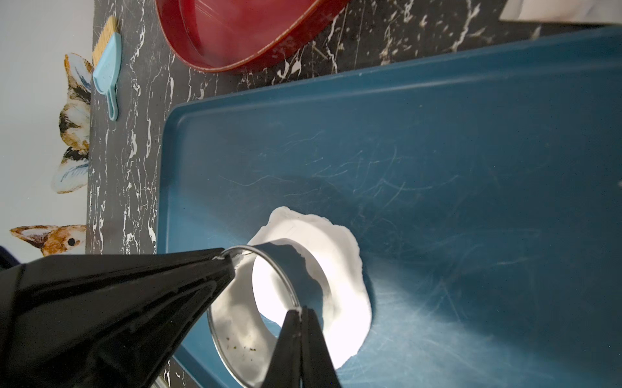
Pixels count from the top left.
Query: Along the viewing direction, how far away is point <404, 27>? No need to be exact.
Result: 13cm.
Query: Along the viewing direction, how far away is point <352, 68>? No need to be exact.
Result: 15cm.
Query: Along the viewing direction, how far away is point <479, 352>? No need to be exact.
Result: 11cm.
